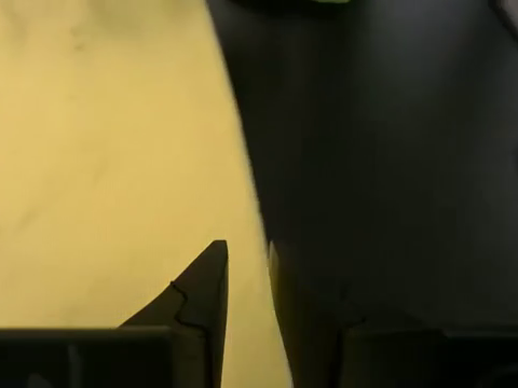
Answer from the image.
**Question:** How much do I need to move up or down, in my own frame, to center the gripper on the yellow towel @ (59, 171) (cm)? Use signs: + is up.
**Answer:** 0.4

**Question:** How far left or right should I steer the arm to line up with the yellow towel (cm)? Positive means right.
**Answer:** -9.6

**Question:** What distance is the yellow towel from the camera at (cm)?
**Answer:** 18.9

